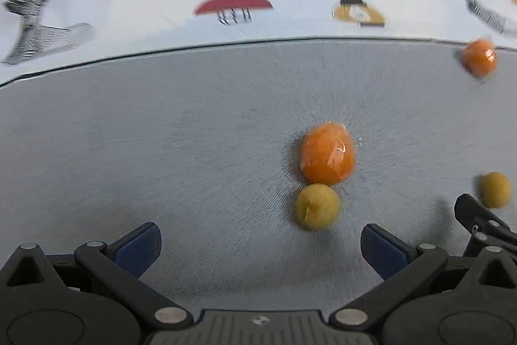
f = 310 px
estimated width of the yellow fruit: 3 cm.
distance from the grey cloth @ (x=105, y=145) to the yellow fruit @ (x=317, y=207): 15 cm.
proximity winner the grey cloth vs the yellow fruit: The yellow fruit.
